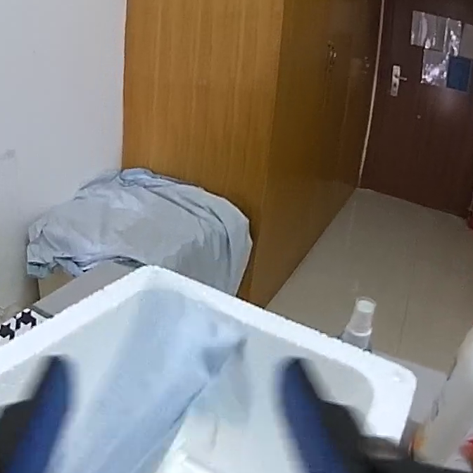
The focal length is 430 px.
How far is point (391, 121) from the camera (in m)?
3.189
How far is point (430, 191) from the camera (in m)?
3.206
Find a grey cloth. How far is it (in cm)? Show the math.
Location: (132, 217)
Edge pixels: (38, 219), (249, 236)
Apparent size = √((249 - 38)² + (236 - 219)²) = 212 px
Actual size ≈ 68.4 cm
Depth = focal length × actual size / apparent size = 430 × 68.4 / 212 = 138.7 cm
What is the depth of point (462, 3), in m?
2.444
